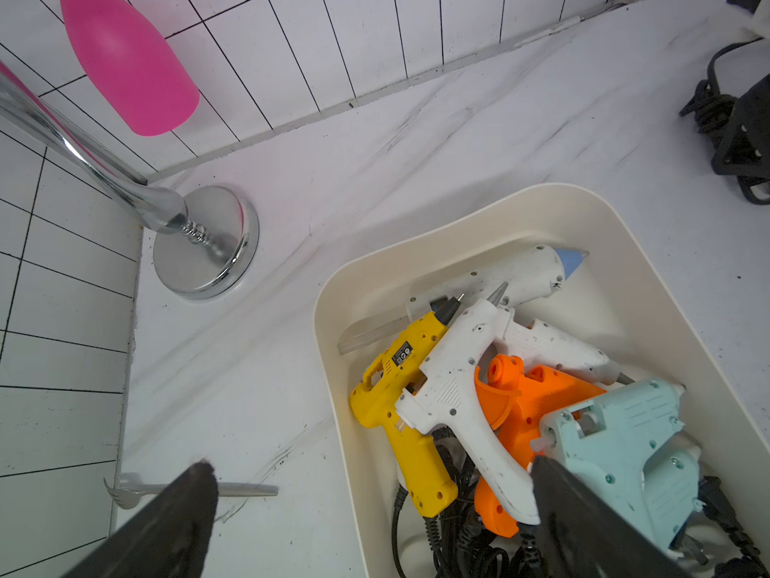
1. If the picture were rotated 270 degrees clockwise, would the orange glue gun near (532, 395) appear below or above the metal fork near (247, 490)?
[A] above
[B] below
[A]
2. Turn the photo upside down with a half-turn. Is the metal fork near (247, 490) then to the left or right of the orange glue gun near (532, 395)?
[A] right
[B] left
[A]
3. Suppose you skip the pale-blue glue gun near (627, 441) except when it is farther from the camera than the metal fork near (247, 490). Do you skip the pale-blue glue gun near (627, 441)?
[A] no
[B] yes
[B]
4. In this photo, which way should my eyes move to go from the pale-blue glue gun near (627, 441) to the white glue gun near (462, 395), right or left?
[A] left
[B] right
[A]
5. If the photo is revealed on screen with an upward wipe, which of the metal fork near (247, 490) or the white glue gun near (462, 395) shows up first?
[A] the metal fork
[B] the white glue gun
[A]
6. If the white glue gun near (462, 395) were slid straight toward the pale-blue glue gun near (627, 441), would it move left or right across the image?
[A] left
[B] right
[B]
